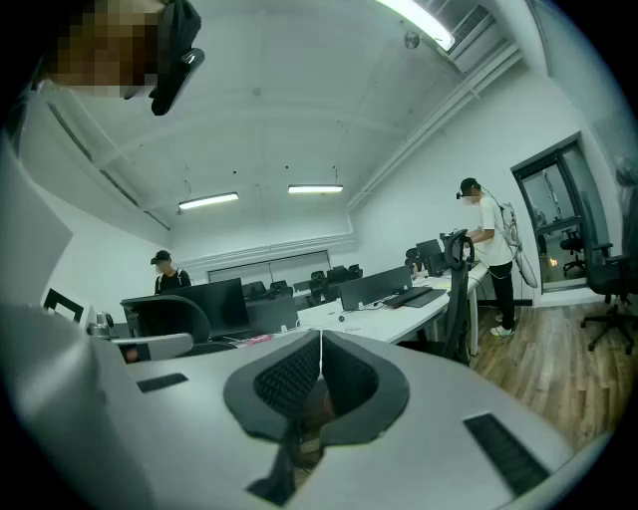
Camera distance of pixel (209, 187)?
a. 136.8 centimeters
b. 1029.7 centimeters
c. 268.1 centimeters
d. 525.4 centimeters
c
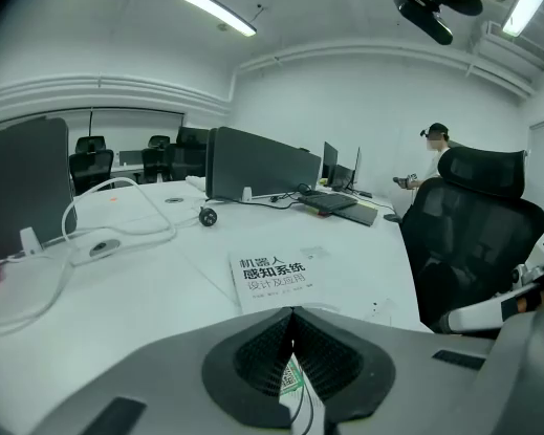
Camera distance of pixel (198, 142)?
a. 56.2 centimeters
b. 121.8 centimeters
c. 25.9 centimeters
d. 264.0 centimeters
b
